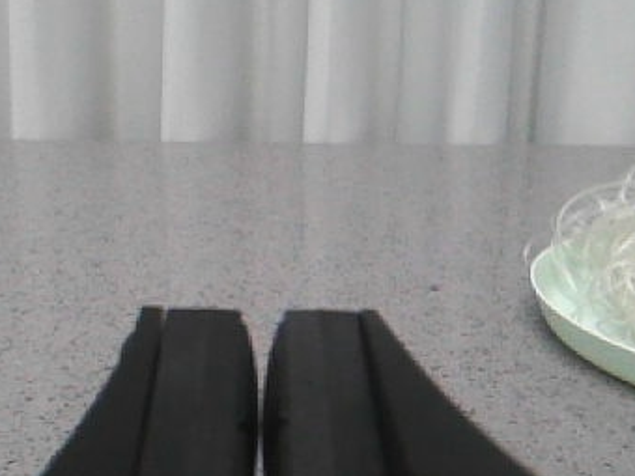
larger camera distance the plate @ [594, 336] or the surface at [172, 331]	The plate @ [594, 336]
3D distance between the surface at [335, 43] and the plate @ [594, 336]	452 mm
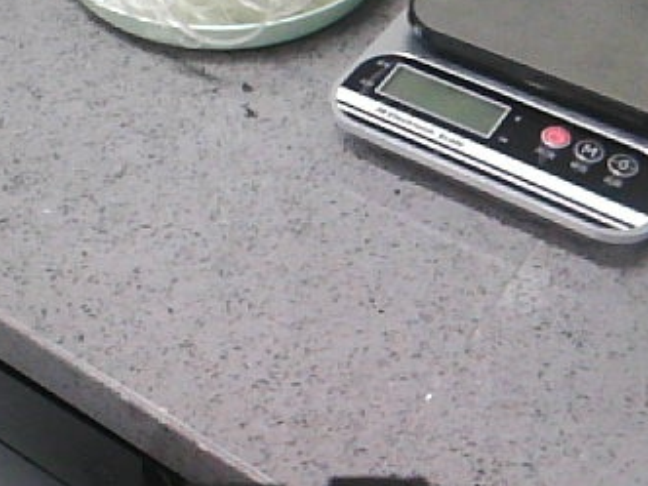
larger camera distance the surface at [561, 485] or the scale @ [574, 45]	The scale @ [574, 45]
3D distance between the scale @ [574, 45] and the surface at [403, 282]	131 mm
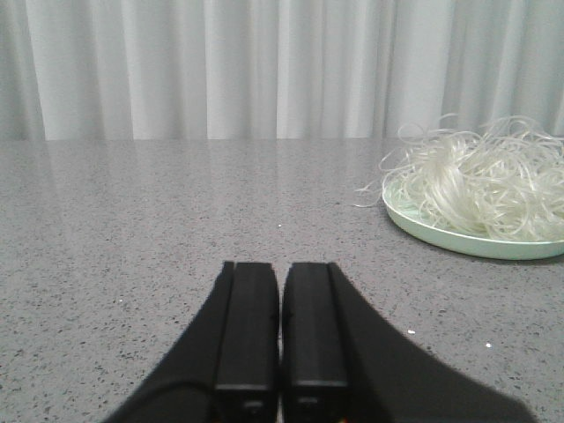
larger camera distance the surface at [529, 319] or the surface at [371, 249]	The surface at [371, 249]
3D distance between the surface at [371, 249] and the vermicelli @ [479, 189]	102 mm
